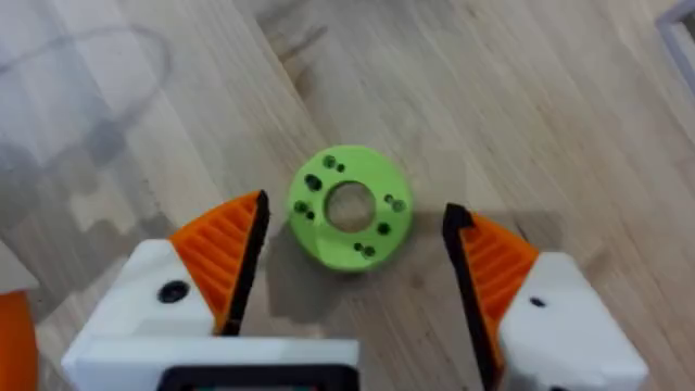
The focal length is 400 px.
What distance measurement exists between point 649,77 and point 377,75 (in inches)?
7.86

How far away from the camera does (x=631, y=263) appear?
0.924 feet

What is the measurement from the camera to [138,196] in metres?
0.309

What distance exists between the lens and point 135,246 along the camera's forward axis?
0.306 m

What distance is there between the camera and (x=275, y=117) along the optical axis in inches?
12.06

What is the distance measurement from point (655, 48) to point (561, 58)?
67 mm

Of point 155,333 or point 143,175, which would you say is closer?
point 155,333

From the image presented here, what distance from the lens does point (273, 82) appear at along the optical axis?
0.309 m

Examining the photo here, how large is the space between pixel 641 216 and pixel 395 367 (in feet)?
0.678

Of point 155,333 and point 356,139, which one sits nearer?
point 155,333

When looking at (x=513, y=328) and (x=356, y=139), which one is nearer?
(x=513, y=328)

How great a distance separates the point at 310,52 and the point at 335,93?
3.9cm

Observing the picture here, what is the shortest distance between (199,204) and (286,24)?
156 millimetres

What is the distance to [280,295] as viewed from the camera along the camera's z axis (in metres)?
0.296

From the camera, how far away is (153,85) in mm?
315

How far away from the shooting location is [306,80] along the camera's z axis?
12.09 inches

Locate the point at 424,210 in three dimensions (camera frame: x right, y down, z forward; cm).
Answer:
(5.3, 1.5, 29.4)

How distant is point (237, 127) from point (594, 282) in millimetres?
287

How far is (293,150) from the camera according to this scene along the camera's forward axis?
11.95 inches

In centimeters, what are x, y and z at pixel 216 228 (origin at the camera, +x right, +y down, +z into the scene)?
(-6.1, 1.8, 18.0)

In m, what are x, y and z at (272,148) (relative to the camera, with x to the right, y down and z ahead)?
(-0.061, -0.031, 0.305)

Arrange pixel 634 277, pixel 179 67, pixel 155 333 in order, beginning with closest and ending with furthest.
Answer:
pixel 155 333
pixel 634 277
pixel 179 67

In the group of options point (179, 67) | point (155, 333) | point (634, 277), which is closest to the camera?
point (155, 333)
